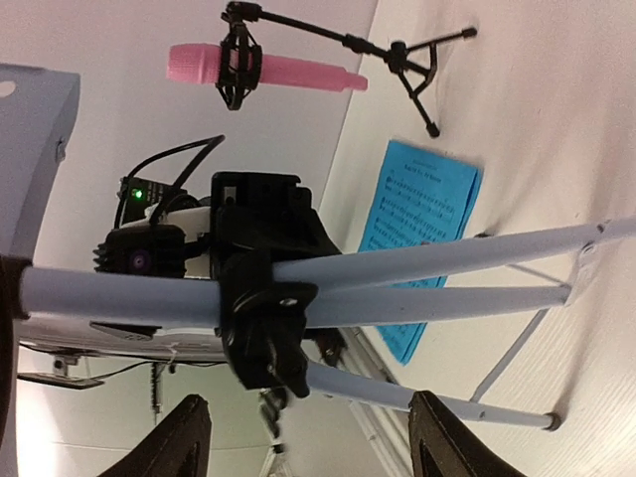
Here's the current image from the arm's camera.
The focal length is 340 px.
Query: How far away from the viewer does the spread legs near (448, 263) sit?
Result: Close to 144 millimeters.
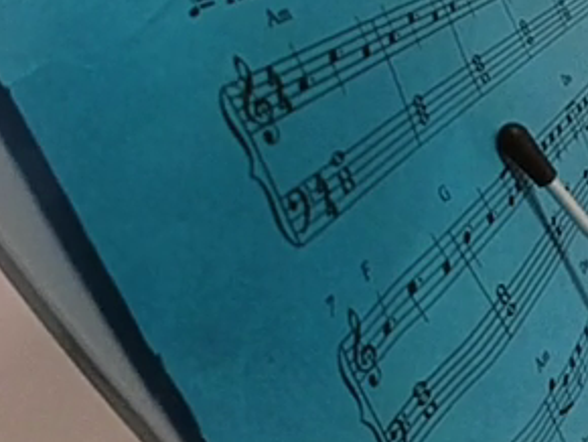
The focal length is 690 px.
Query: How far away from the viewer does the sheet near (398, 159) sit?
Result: Close to 108 millimeters.
